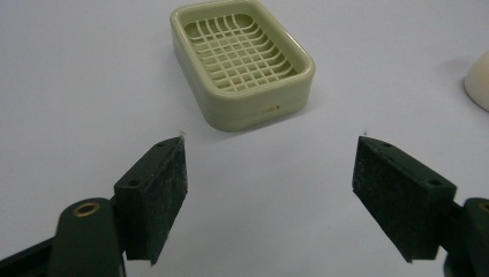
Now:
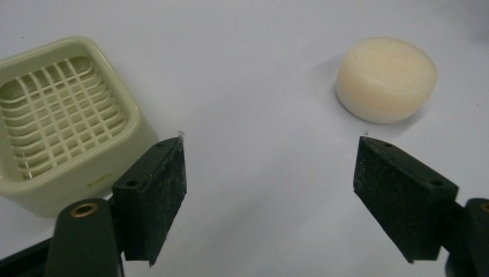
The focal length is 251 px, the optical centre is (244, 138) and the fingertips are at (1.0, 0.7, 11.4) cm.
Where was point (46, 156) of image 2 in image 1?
[228, 83]
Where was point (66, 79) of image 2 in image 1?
[232, 30]
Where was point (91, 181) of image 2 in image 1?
[264, 109]
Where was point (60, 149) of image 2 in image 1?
[238, 80]
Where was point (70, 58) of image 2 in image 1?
[236, 14]
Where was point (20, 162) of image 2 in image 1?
[212, 81]
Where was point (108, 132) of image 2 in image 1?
[275, 75]
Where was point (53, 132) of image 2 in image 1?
[230, 66]
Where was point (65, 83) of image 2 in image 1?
[232, 33]
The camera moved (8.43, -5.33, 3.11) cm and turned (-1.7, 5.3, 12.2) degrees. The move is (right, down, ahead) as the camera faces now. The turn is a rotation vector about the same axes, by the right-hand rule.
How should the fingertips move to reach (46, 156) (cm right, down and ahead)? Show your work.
Same point in image 1: (228, 83)
Lens distortion: small
Corrected for the turn = (228, 83) rotated by (1.7, -5.3, -12.2) degrees = (192, 82)
Parallax in x = 192 - 46 = 146 px
Pixels from centre = 192 - 244 = -52 px
Depth = (focal length * move right - pixels from centre * move ahead) / parallax = (251 * 8.43 - (-52) * 3.11) / 146 = (2115.93 - (-161.72)) / 146 = 2277.65 / 146 = 15.6 cm
Right of the camera = (x - centre x) * depth / focal length = (46 - 244) * 15.6 / 251 = -12.3 cm
Down from the camera = (y - centre y) * depth / focal length = (156 - 138) * 15.6 / 251 = 1.1 cm
From the fingertips = (right, down, depth) - fingertips = (-12.3, 1.1, 15.6) - (1.0, 0.7, 11.4) = (-13.3, 0.4, 4.2) cm
Between the fingers? no
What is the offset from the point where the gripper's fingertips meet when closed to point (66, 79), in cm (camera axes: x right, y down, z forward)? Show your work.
Same point in image 1: (232, 30)
Lens distortion: small
Corrected for the turn = (232, 30) rotated by (1.7, -5.3, -12.2) degrees = (184, 27)
Parallax in x = 184 - 66 = 118 px
Pixels from centre = 184 - 244 = -60 px
Depth = (focal length * move right - pixels from centre * move ahead) / parallax = (251 * 8.43 - (-60) * 3.11) / 118 = (2115.93 - (-186.6)) / 118 = 2302.53 / 118 = 19.5 cm
Right of the camera ≈ -14.0 cm
Down from the camera ≈ -4.7 cm
From the fingertips = (right, down, depth) - fingertips = (-14.0, -4.7, 19.5) - (1.0, 0.7, 11.4) = (-15.0, -5.4, 8.1) cm
Between the fingers? no
